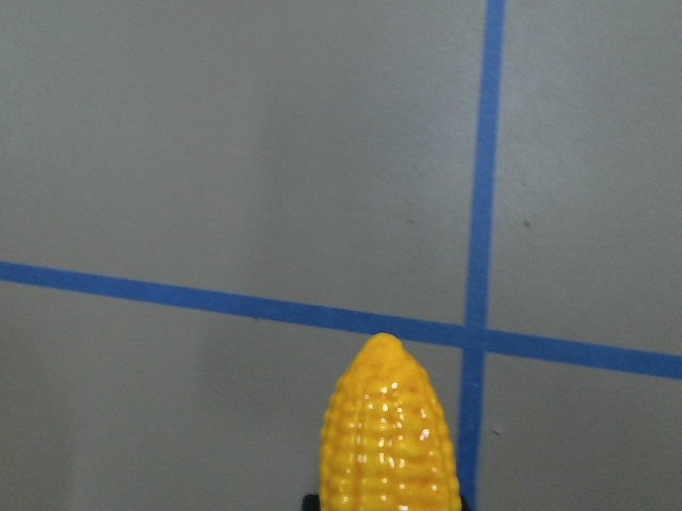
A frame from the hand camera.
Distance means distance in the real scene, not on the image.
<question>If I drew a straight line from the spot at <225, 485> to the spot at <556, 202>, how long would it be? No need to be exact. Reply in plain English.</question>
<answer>The spot at <225, 485> and the spot at <556, 202> are 8 in apart.</answer>
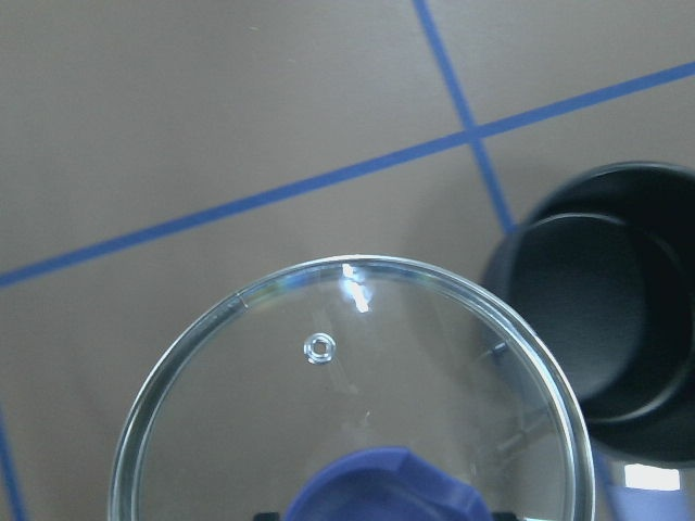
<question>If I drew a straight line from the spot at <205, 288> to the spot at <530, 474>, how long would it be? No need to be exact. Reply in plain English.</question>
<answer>The spot at <205, 288> and the spot at <530, 474> are 10 in apart.</answer>
